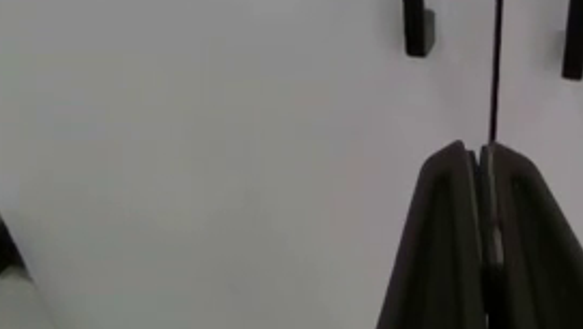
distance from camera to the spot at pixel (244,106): 44 centimetres
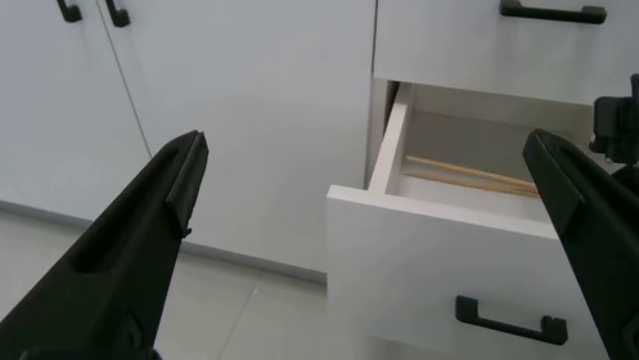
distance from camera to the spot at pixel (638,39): 43 centimetres
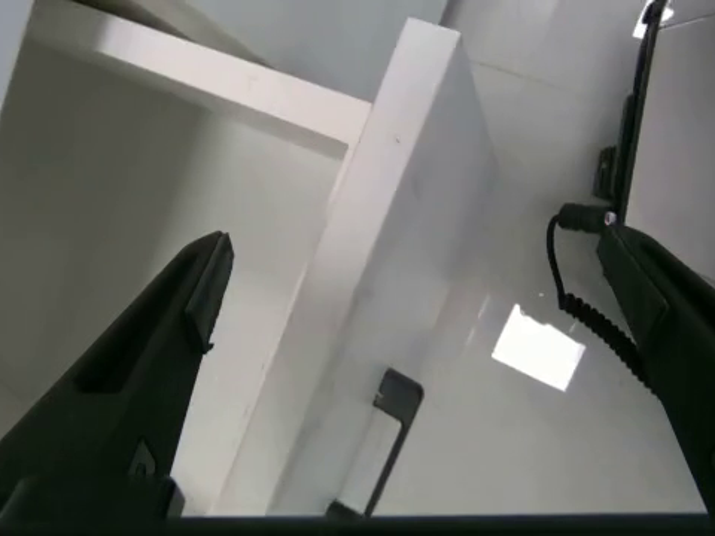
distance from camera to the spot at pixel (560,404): 62 centimetres
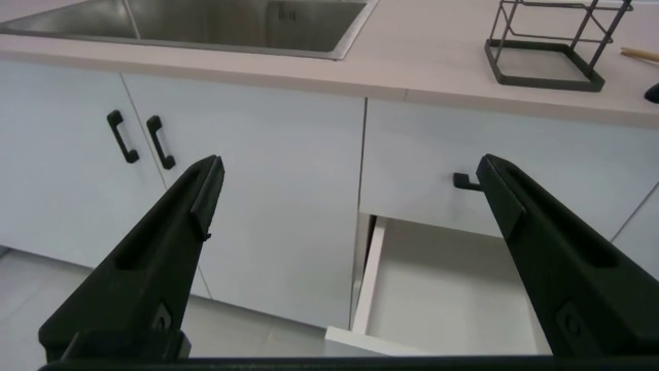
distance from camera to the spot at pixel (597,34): 60 centimetres
